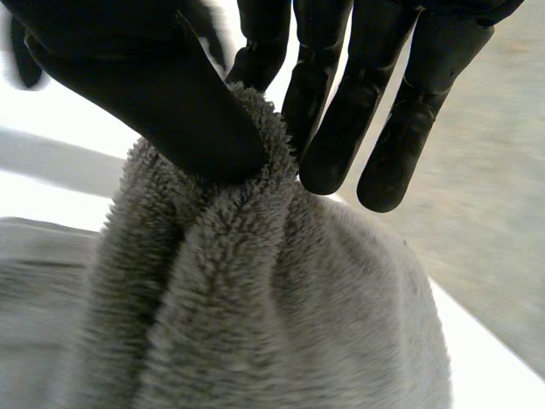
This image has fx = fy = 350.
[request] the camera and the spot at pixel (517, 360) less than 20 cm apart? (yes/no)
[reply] No
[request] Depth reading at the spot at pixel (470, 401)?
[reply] 32.3 cm
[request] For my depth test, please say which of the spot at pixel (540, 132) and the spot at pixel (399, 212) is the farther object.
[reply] The spot at pixel (399, 212)
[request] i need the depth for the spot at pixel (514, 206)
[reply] 55.2 cm
